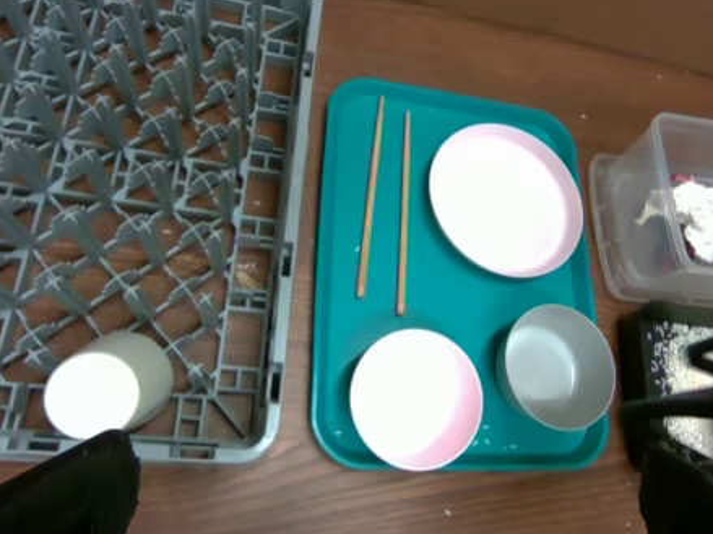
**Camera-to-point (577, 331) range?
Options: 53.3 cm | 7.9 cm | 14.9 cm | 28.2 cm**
53.3 cm

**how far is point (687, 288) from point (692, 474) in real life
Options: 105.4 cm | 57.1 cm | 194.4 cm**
57.1 cm

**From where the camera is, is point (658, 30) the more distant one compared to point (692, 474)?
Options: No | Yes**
Yes

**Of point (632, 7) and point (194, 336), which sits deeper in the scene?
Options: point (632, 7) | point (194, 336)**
point (632, 7)

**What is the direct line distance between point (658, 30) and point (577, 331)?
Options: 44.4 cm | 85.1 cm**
44.4 cm

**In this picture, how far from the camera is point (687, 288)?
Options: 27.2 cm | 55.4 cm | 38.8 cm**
55.4 cm

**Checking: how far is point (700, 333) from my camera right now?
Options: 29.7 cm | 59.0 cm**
59.0 cm

